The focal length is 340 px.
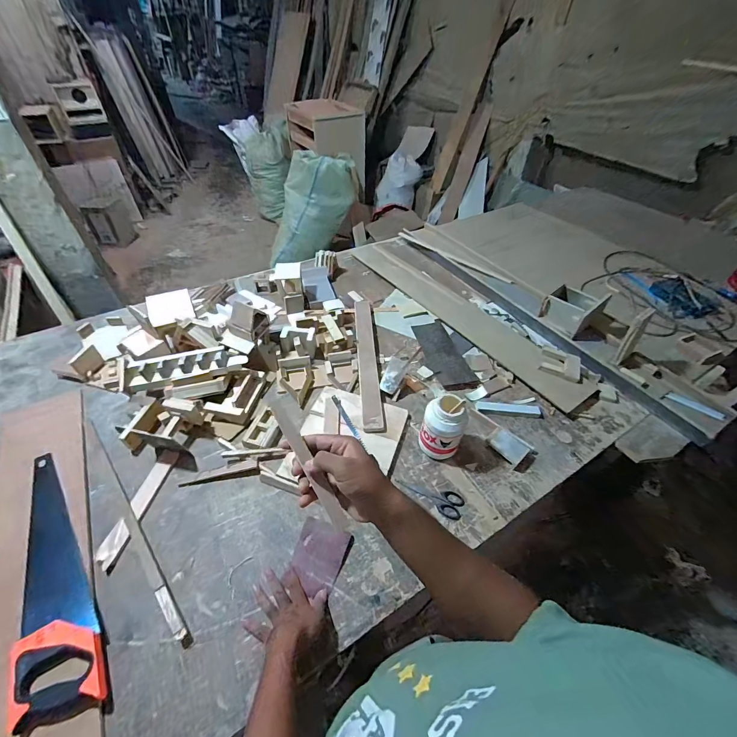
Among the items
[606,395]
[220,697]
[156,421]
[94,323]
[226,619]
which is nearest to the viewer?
[220,697]

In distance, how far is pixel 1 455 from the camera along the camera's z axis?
812mm

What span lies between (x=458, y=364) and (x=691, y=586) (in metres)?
1.133

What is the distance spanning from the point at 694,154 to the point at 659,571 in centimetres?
225.6

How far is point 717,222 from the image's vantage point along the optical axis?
1.722 meters

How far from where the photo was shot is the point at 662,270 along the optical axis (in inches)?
53.36

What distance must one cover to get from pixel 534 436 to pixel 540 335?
422mm

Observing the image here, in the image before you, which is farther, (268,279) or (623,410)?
(268,279)

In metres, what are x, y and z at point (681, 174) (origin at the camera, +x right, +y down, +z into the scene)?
(1.843, -1.142, 2.016)

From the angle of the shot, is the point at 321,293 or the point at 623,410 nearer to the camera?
the point at 623,410

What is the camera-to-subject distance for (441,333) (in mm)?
1144

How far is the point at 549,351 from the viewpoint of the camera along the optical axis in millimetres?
1049

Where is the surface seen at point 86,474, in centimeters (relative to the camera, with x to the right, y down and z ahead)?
(-64.2, 24.2, 78.1)

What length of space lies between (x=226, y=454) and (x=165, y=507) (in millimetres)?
156

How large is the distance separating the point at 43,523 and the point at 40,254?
1276 millimetres

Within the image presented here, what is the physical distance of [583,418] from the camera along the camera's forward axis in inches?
36.47

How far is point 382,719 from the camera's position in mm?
323

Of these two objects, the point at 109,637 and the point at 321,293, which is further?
the point at 321,293

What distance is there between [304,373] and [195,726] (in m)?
0.710

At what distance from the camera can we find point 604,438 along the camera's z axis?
88.6 cm

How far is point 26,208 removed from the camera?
131.8 centimetres

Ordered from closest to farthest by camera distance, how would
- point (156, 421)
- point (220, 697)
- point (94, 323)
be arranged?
point (220, 697) → point (156, 421) → point (94, 323)

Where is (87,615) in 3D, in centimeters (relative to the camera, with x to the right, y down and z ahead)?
(-49.1, 43.0, 59.8)
